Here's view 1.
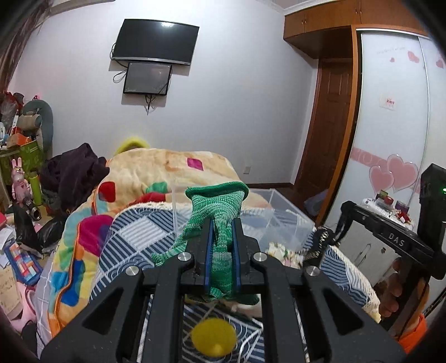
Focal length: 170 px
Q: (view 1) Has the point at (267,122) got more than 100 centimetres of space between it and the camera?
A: yes
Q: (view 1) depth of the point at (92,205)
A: approx. 49.0 centimetres
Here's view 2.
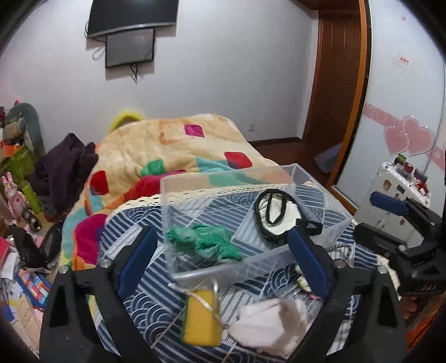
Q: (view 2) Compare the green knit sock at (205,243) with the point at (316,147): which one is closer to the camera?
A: the green knit sock at (205,243)
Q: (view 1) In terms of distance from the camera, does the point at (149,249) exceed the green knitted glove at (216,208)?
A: yes
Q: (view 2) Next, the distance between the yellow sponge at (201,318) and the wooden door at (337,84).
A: approx. 221.7 centimetres
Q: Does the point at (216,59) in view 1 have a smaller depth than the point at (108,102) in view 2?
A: no
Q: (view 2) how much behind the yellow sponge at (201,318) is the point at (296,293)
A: approx. 4.6 centimetres
